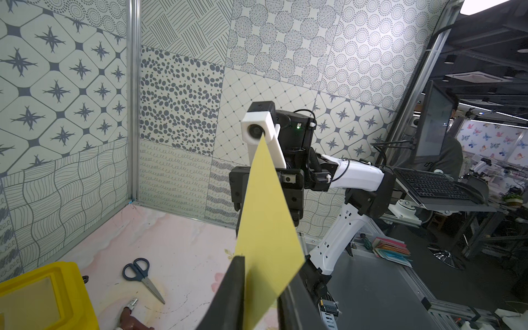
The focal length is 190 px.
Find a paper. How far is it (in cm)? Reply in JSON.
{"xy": [268, 244], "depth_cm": 8.5}
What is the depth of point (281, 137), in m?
0.298
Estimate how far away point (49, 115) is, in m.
0.473
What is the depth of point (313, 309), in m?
0.063
